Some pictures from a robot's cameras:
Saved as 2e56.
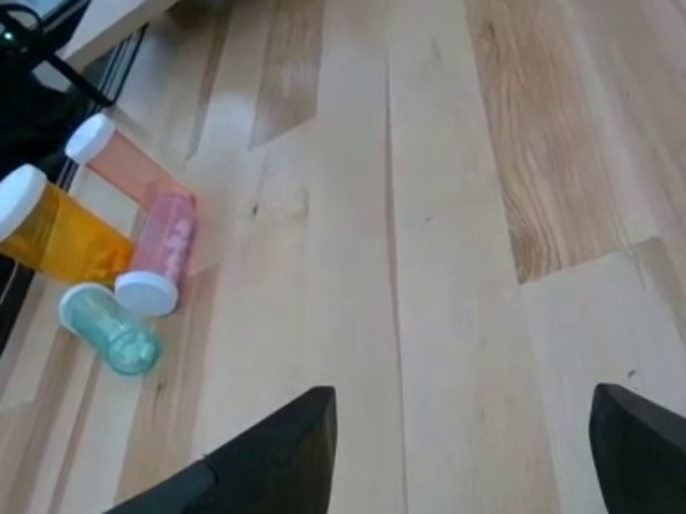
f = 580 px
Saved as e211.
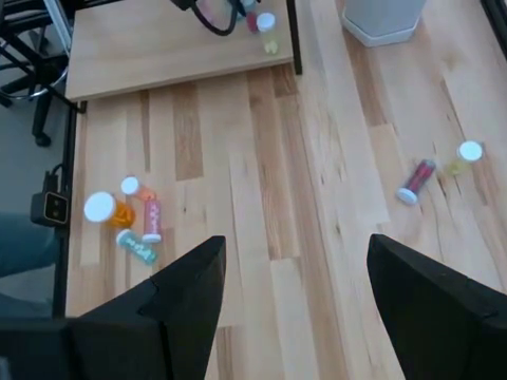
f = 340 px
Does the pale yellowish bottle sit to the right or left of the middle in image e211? right
